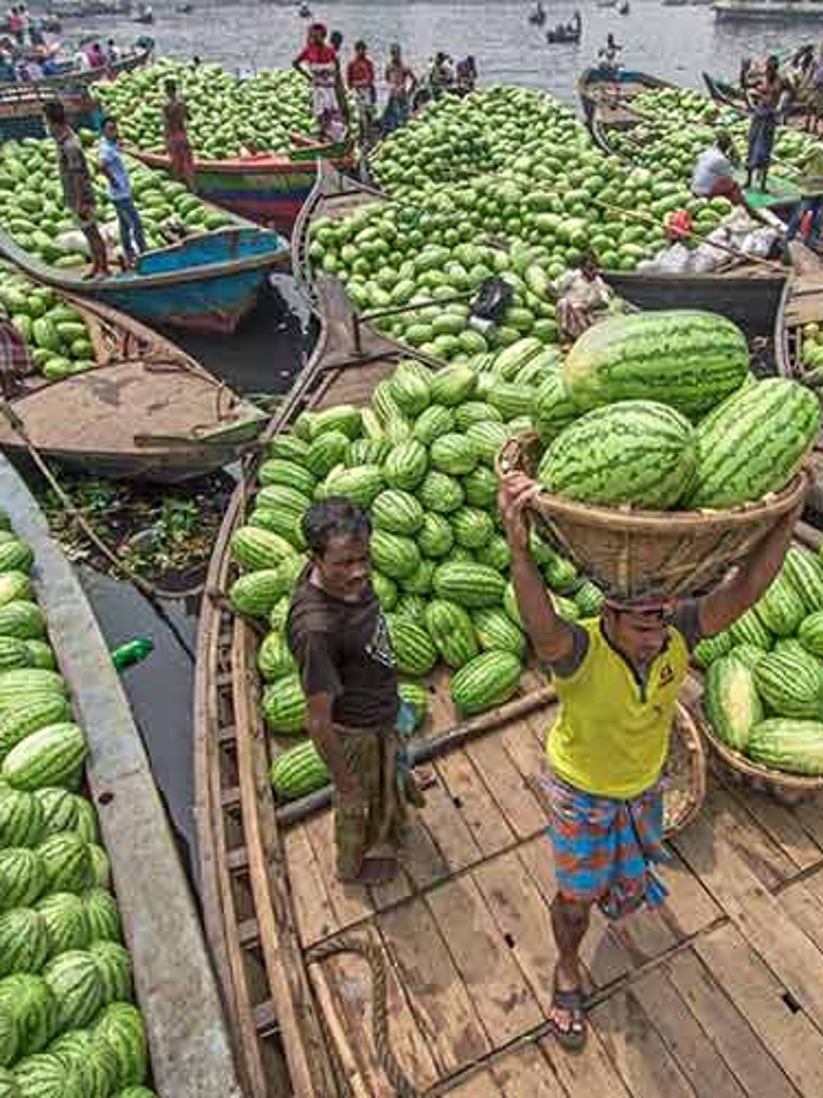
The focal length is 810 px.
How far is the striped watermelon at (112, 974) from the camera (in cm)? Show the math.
Endpoints: (103, 941), (129, 1002)
Physical size ≈ 29.2 cm
Size in the image = √((129 - 103)² + (1002 - 941)²) = 66 px
Distance from the camera = focal length × physical size / size in the image = 810 × 29.2 / 66 = 358.4 cm
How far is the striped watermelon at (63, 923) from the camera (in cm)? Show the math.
Endpoints: (56, 893), (74, 949)
Physical size ≈ 26.4 cm
Size in the image = √((74 - 56)² + (949 - 893)²) = 59 px
Distance from the camera = focal length × physical size / size in the image = 810 × 26.4 / 59 = 362.4 cm
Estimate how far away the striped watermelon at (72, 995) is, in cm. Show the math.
Endpoints: (65, 952), (84, 1025)
Physical size ≈ 31.9 cm
Size in the image = √((84 - 65)² + (1025 - 952)²) = 75 px
Distance from the camera = focal length × physical size / size in the image = 810 × 31.9 / 75 = 344.5 cm
